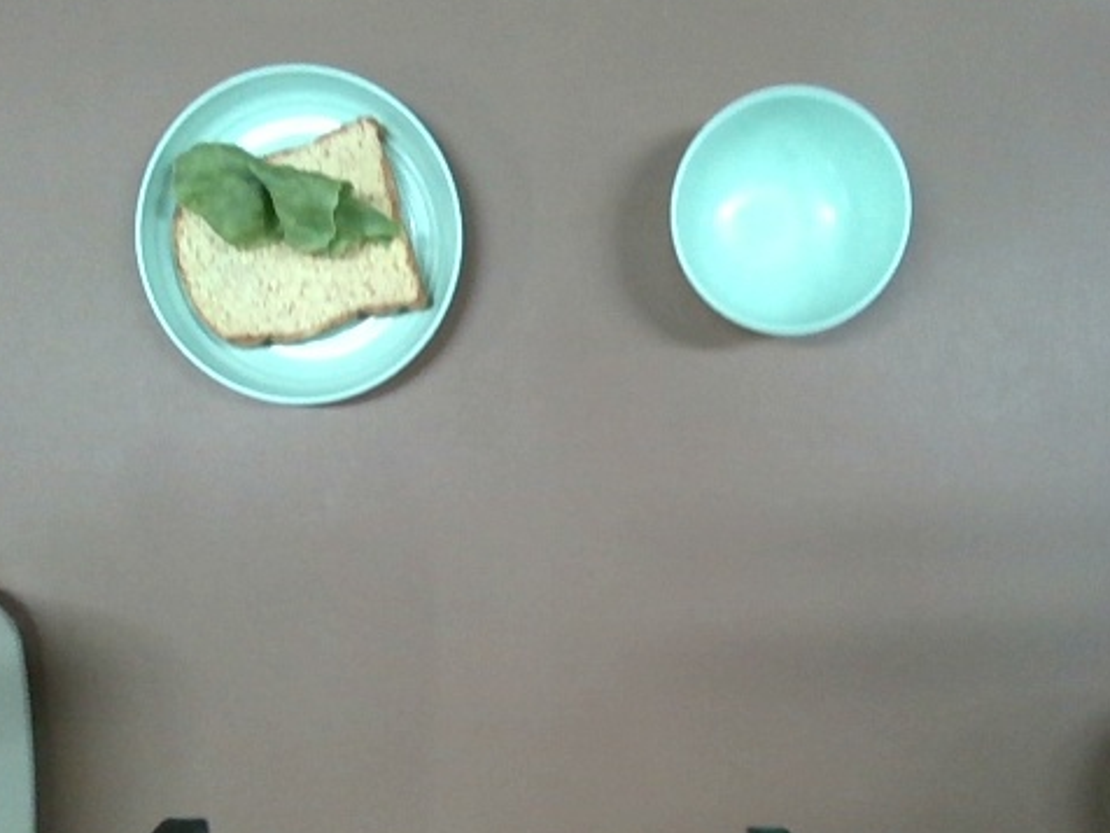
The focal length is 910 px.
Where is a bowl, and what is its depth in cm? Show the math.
Pixel: (794, 185)
Endpoints: (790, 85), (790, 334)
Apparent span = 334 - 85 = 249 px
Physical span ~ 13.6 cm
Depth = focal length * physical span / apparent span = 910 * 13.6 / 249 = 49.7 cm
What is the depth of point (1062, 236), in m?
0.555
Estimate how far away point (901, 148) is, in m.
0.551
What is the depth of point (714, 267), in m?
0.543
